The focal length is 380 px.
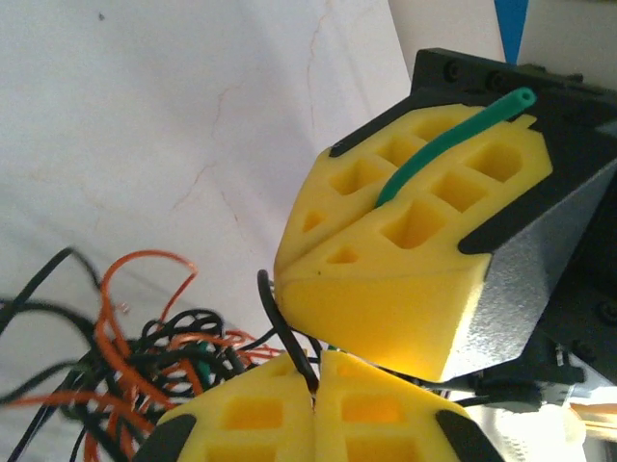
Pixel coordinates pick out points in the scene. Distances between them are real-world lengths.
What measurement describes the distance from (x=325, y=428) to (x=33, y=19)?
0.187 metres

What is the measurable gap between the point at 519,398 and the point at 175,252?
11.82 inches

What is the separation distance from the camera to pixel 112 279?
0.163 metres

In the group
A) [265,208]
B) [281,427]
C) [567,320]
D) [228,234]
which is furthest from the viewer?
[265,208]

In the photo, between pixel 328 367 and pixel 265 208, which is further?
pixel 265 208

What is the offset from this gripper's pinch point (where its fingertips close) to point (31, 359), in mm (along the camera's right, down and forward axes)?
(-102, 12, 42)

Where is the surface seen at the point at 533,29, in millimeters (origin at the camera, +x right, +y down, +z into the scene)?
(61, -55, 103)

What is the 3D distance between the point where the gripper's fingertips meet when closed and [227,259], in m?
0.136

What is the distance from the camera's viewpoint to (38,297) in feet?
0.458

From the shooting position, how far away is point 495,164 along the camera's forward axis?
8.1 cm

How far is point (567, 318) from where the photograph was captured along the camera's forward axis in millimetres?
102

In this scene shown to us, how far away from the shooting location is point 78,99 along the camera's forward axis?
16.2 centimetres

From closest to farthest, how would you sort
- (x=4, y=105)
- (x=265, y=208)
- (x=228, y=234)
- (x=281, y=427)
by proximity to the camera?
(x=281, y=427), (x=4, y=105), (x=228, y=234), (x=265, y=208)

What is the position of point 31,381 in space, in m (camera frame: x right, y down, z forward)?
(-0.099, 0.054, 0.134)

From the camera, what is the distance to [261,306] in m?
0.237

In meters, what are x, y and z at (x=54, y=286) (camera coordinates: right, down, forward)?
(-0.098, 0.022, 0.145)

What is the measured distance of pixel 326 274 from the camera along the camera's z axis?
0.228ft

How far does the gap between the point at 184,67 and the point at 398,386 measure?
0.205 m

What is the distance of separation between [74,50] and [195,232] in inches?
3.85

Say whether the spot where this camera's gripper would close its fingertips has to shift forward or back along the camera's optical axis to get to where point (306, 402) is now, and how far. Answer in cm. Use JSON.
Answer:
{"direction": "back", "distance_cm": 2.5}

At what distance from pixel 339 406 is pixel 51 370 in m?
0.125

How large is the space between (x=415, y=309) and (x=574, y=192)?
0.035 metres

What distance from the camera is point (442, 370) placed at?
0.074m

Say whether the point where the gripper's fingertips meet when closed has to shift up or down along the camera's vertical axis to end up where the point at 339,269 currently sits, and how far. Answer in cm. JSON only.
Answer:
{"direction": "up", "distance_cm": 2.8}

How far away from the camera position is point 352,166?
0.089 m

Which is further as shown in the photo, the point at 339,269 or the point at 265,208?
the point at 265,208

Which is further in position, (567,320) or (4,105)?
(4,105)
